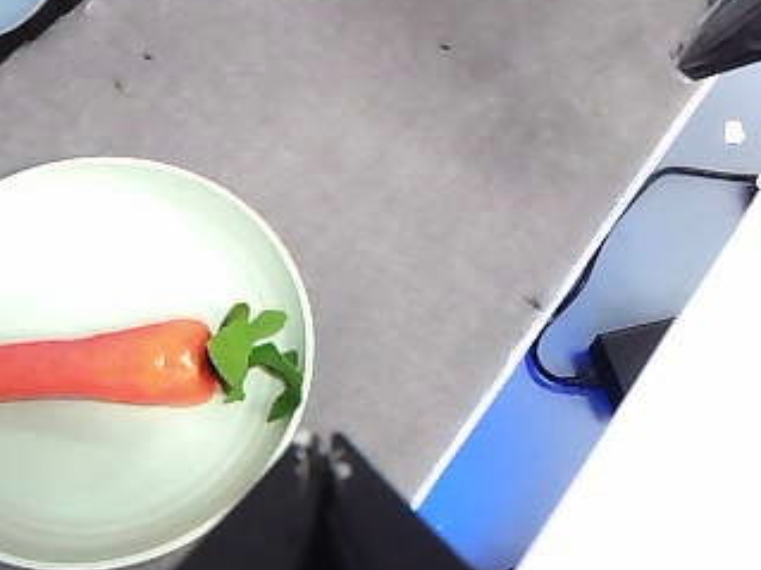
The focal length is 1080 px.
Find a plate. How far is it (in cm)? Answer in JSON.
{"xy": [72, 249], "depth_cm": 52.5}
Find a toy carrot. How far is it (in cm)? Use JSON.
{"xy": [163, 363], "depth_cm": 47.3}
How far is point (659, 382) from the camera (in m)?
0.520
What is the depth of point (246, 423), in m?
0.493
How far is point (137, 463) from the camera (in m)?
0.483
